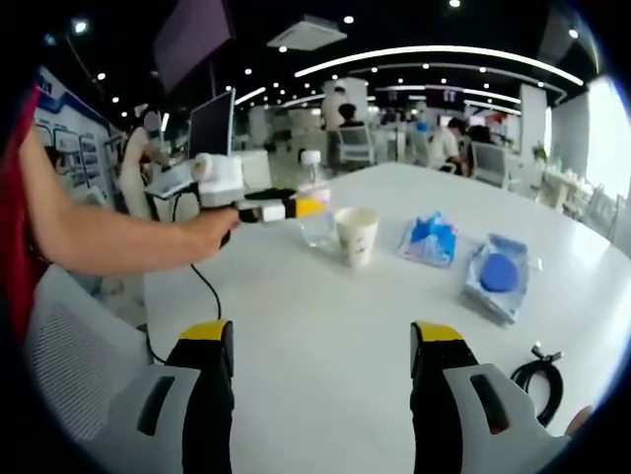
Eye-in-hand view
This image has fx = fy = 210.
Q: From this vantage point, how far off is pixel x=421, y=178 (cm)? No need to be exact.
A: About 78 centimetres.
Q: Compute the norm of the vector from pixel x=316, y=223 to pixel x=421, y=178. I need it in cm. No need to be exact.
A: About 63 centimetres.
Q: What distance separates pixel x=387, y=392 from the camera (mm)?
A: About 158 millimetres.
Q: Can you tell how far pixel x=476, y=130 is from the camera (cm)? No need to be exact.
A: About 161 centimetres.
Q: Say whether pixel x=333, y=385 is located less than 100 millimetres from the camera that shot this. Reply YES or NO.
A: NO.
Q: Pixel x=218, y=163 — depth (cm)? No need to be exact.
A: About 24 centimetres.
